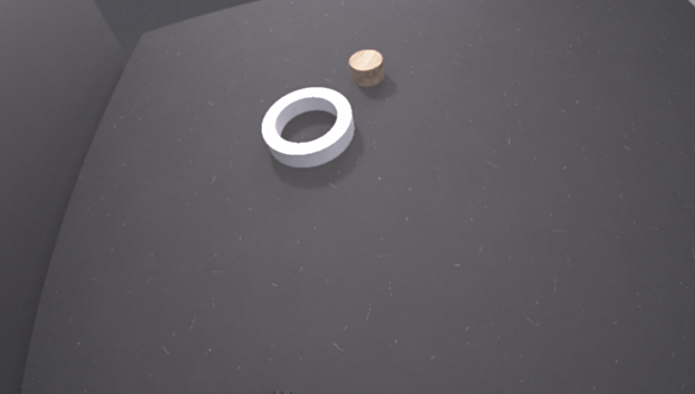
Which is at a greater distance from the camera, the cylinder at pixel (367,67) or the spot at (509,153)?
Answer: The cylinder at pixel (367,67)
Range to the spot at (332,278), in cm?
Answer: Approx. 38.3 centimeters
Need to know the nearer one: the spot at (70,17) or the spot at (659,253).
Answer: The spot at (659,253)
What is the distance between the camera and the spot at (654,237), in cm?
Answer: Approx. 34.4 centimeters
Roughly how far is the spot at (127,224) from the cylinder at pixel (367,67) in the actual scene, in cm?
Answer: Approx. 35.7 centimeters
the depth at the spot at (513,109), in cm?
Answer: Approx. 46.2 centimeters
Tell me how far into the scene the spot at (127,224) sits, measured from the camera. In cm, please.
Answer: Approx. 45.8 centimeters
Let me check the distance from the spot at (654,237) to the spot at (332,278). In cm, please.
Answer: Approx. 33.2 centimeters
